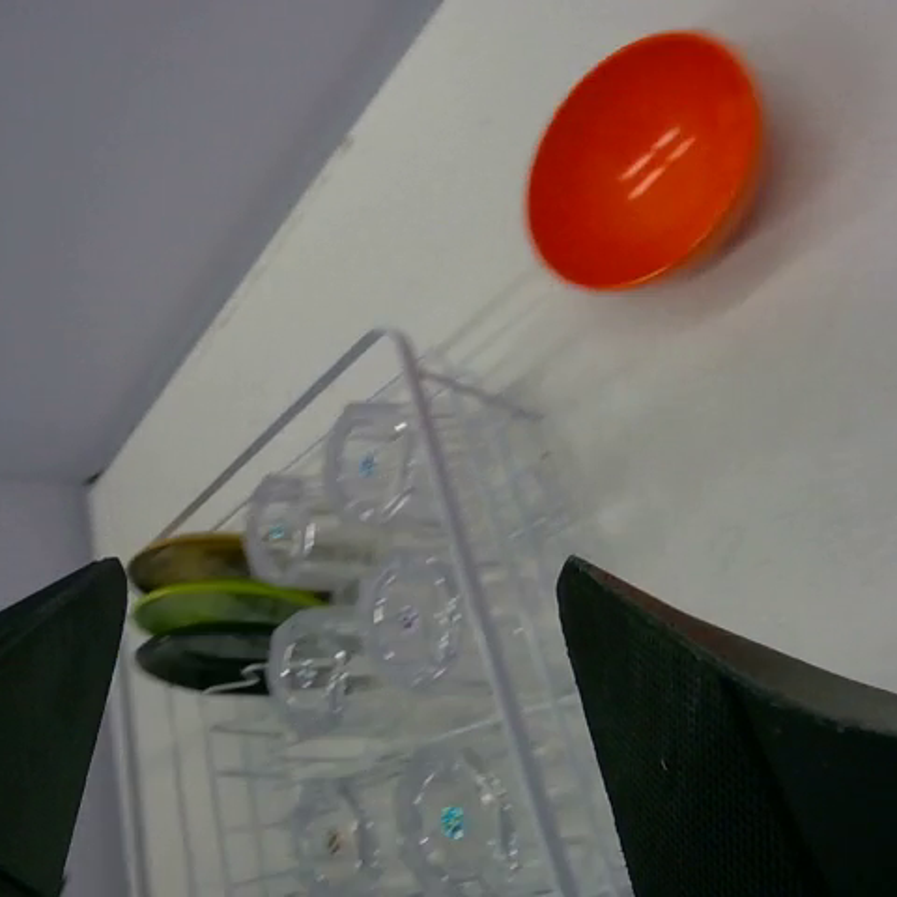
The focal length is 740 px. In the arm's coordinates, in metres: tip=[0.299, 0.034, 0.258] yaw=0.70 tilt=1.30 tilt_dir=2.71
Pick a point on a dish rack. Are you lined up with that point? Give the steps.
Dish rack: pixel (488, 494)
Spot straight below the gripper: (871, 570)
Gap right in the image ≈ -0.195 m
Gap up in the image ≈ 0.051 m
Image right, in the arm's axes = (cos(yaw), sin(yaw)) = (cos(0.70), sin(0.70)) = (0.765, 0.644)
Image up, in the arm's axes = (-sin(yaw), cos(yaw)) = (-0.644, 0.765)
Move = gap right × image right + gap up × image up = -0.195 × (0.765, 0.644) + 0.051 × (-0.644, 0.765) = (-0.182, -0.087) m
New position = tip + move = (0.299, 0.034) + (-0.182, -0.087) = (0.117, -0.053) m
Distance to move = √((-0.182)² + (-0.087)²) = 0.202 m
Lined up (within 0.02 m)? 0.202 ≥ 0.02, so no
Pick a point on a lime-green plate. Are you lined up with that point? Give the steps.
Lime-green plate: pixel (172, 608)
Spot straight below the gripper: (871, 570)
Gap right in the image ≈ -0.336 m
Gap up in the image ≈ -0.017 m
Image right, in the arm's axes = (cos(yaw), sin(yaw)) = (cos(0.70), sin(0.70)) = (0.765, 0.644)
Image up, in the arm's axes = (-sin(yaw), cos(yaw)) = (-0.644, 0.765)
Move = gap right × image right + gap up × image up = -0.336 × (0.765, 0.644) + (-0.017) × (-0.644, 0.765) = (-0.246, -0.229) m
New position = tip + move = (0.299, 0.034) + (-0.246, -0.229) = (0.053, -0.195) m
Distance to move = √((-0.246)² + (-0.229)²) = 0.336 m
Lined up (within 0.02 m)? 0.336 ≥ 0.02, so no
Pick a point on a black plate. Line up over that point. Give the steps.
Black plate: pixel (206, 654)
Spot straight below the gripper: (871, 570)
Gap right in the image ≈ -0.339 m
Gap up in the image ≈ -0.048 m
Image right, in the arm's axes = (cos(yaw), sin(yaw)) = (cos(0.70), sin(0.70)) = (0.765, 0.644)
Image up, in the arm's axes = (-sin(yaw), cos(yaw)) = (-0.644, 0.765)
Move = gap right × image right + gap up × image up = -0.339 × (0.765, 0.644) + (-0.048) × (-0.644, 0.765) = (-0.228, -0.255) m
New position = tip + move = (0.299, 0.034) + (-0.228, -0.255) = (0.071, -0.221) m
Distance to move = √((-0.228)² + (-0.255)²) = 0.342 m
Lined up before moving (within 0.02 m)? 0.342 ≥ 0.02, so no
